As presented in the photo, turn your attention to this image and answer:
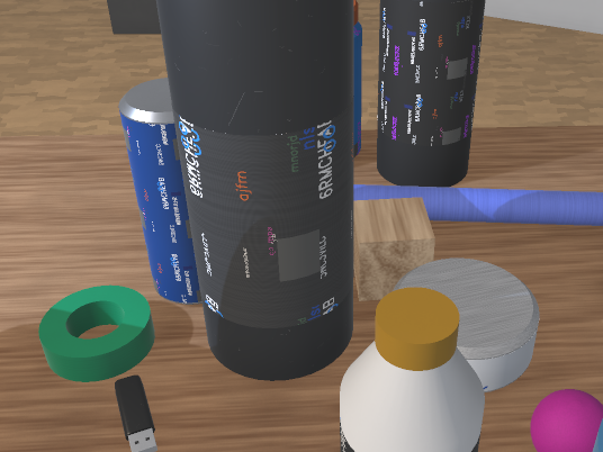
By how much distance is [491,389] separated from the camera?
1.288 ft

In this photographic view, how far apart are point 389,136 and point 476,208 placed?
92 mm

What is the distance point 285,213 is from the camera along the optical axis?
1.148 ft

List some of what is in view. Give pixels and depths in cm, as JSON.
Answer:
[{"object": "plug", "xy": [135, 415], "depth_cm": 39.1}, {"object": "ball", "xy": [567, 428], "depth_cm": 33.3}, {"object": "bottle", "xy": [411, 403], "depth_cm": 25.8}]

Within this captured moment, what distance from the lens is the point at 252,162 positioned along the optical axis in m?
0.333

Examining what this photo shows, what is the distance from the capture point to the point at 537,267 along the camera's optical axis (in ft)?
1.592

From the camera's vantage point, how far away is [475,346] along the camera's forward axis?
37.9 centimetres

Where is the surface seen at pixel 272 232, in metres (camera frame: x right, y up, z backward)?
(-0.014, -0.003, -0.355)

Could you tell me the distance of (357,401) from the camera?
0.271m

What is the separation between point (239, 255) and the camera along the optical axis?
14.44 inches

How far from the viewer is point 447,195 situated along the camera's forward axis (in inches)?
20.40

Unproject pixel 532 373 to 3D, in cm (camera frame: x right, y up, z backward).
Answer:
(13.2, -8.5, -40.8)

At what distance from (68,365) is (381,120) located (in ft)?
0.937

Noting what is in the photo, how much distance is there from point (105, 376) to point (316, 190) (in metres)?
0.169
